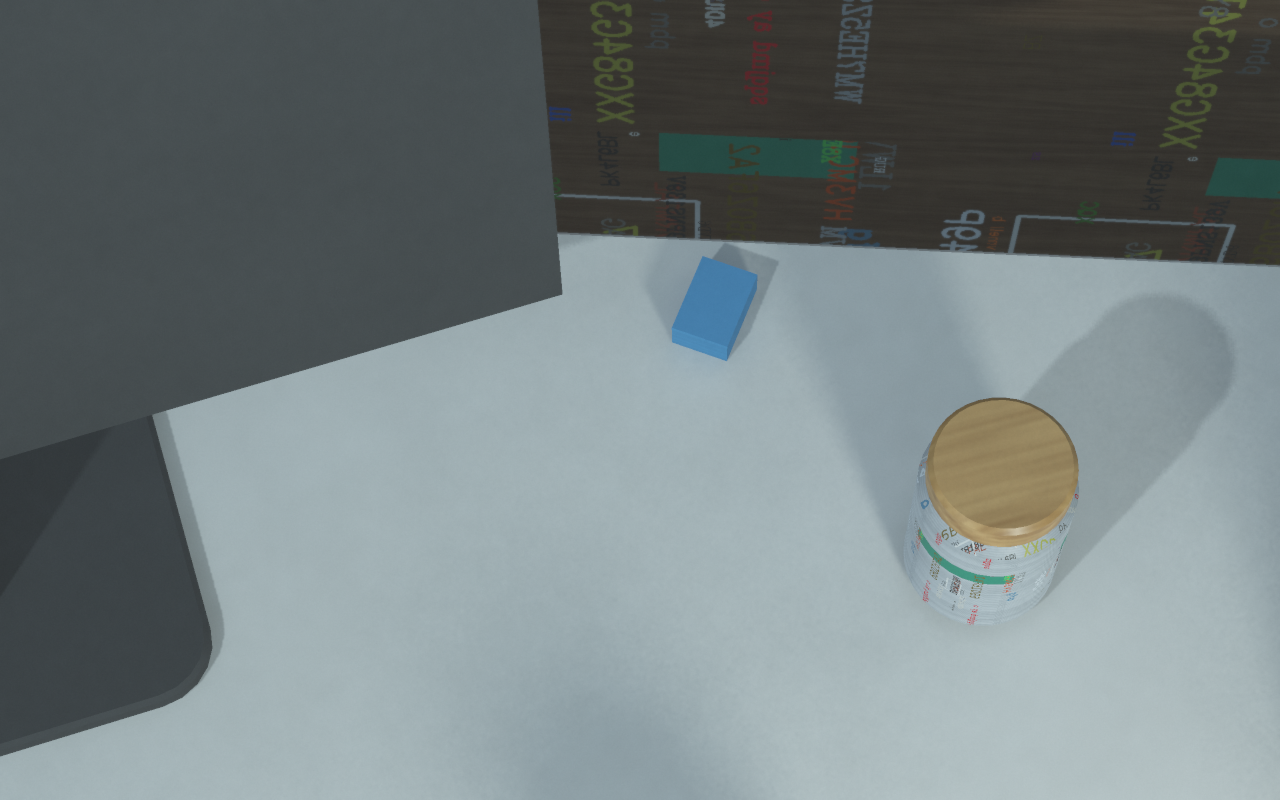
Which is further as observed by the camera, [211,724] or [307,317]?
[211,724]

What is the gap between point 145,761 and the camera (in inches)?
42.35

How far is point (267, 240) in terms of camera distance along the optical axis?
37.52 inches

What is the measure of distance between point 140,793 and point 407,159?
0.963 feet

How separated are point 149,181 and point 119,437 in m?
0.248

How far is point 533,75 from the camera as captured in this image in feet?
2.993

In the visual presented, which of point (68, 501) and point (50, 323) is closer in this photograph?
point (50, 323)

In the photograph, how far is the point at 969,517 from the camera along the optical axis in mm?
1009

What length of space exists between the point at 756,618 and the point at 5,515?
30.4 cm

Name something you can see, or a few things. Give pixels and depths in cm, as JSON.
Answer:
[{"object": "block", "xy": [714, 308], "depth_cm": 113.9}]

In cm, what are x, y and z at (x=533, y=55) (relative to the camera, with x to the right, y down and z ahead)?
(-3.5, -11.2, 90.1)

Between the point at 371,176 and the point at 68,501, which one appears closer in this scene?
the point at 371,176

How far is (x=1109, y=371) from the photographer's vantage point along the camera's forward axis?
3.740 ft

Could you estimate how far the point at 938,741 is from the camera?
1.075 m

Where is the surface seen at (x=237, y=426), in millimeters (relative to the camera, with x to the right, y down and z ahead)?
(-165, 11, 1135)

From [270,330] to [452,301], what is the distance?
0.070 meters

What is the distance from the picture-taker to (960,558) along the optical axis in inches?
40.66

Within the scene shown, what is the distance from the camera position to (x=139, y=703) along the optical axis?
1.076m
